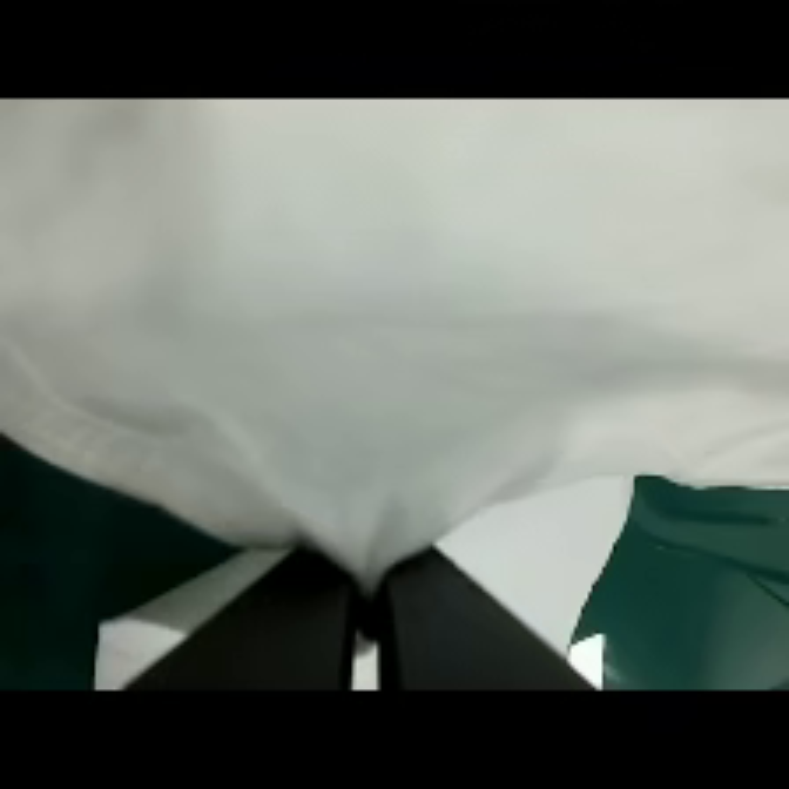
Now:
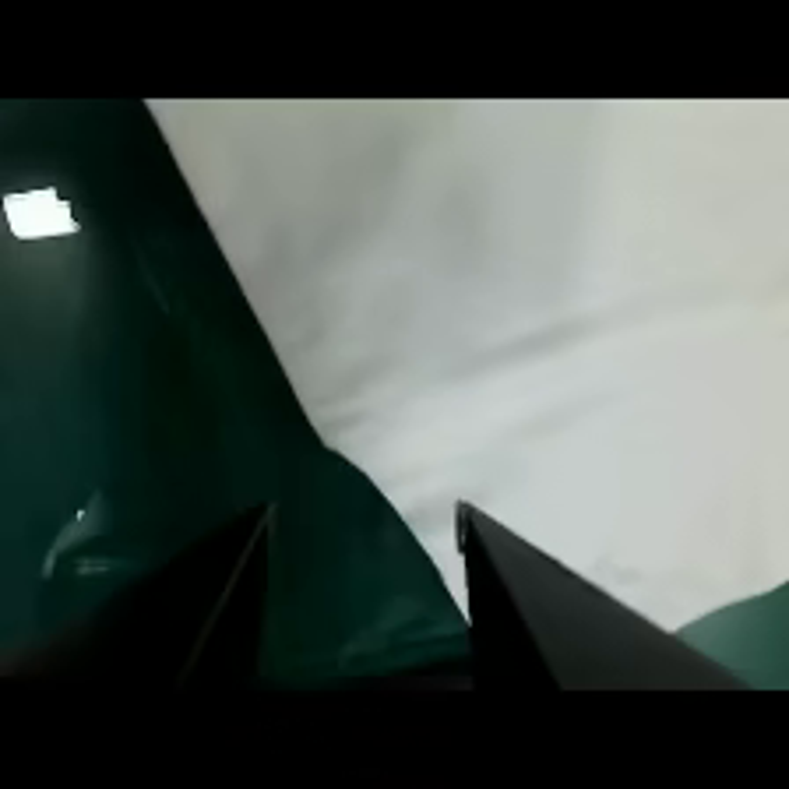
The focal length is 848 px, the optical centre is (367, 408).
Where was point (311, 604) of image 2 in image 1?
out of view
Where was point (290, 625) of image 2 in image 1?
out of view
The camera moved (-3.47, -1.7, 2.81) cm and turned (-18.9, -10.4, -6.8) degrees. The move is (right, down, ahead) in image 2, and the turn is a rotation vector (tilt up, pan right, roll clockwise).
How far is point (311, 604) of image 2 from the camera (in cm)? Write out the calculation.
Same point in image 1: out of view, so can't triangulate
Depth ~ 31.3 cm
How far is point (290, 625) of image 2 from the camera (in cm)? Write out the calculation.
Same point in image 1: out of view, so can't triangulate
Depth ~ 31.6 cm
